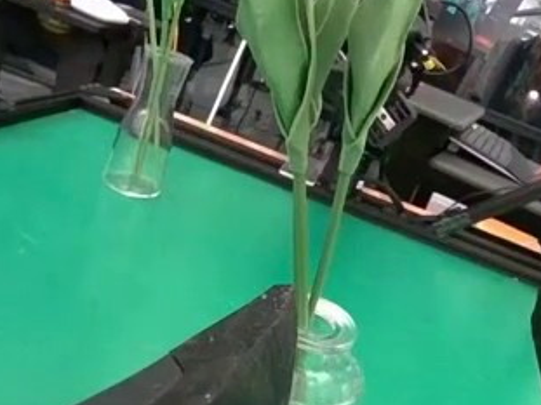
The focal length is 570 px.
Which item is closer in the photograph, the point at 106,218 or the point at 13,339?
the point at 13,339

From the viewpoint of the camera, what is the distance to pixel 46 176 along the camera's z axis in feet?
1.860

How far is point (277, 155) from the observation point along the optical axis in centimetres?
83.8

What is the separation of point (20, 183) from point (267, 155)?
366 mm

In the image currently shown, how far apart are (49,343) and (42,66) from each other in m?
2.333

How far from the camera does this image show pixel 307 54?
16.4 cm

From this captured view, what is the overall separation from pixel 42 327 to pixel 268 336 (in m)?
0.322

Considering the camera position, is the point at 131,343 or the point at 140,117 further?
the point at 140,117

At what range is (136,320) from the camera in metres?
0.405

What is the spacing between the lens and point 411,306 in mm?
560

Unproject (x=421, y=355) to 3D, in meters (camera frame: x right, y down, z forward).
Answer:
(0.133, 0.135, 0.480)

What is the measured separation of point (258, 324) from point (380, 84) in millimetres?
118

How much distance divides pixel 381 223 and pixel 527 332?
0.243 m

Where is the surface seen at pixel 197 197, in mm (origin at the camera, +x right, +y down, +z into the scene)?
(-78, -6, 645)

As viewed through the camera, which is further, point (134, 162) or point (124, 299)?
point (134, 162)

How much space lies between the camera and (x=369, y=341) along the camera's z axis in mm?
475

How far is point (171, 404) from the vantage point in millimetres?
63

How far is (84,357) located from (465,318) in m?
0.387

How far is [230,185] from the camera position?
71.6 cm

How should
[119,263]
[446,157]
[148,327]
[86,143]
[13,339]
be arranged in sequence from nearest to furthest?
[13,339], [148,327], [119,263], [86,143], [446,157]

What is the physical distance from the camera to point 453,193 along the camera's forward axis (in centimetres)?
99.7

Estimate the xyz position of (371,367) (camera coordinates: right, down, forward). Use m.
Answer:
(0.081, 0.132, 0.440)

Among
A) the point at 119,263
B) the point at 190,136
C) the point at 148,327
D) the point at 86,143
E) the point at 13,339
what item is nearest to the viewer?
the point at 13,339
